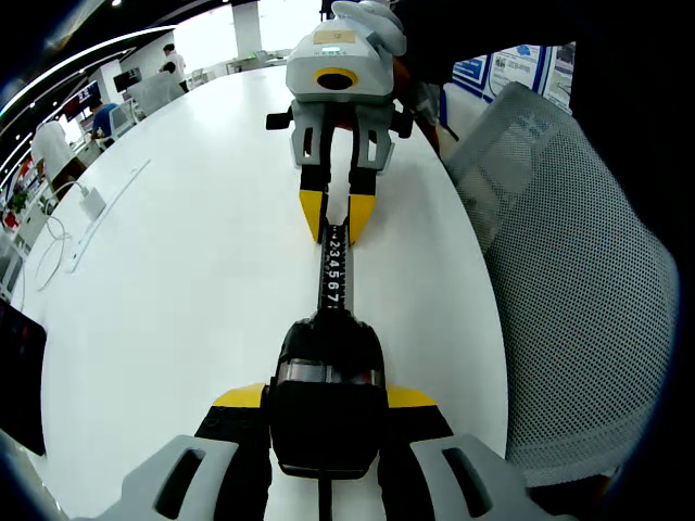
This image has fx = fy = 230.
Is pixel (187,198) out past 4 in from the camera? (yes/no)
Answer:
yes
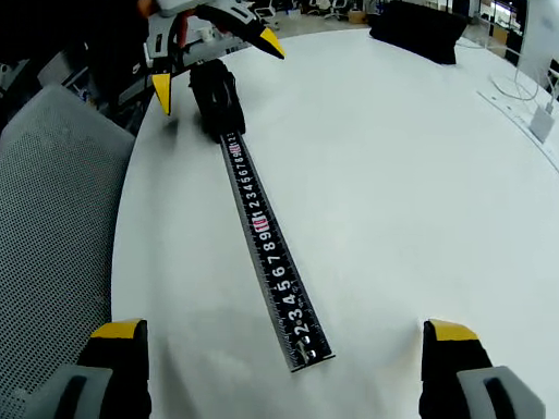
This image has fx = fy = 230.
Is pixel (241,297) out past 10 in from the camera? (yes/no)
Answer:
no
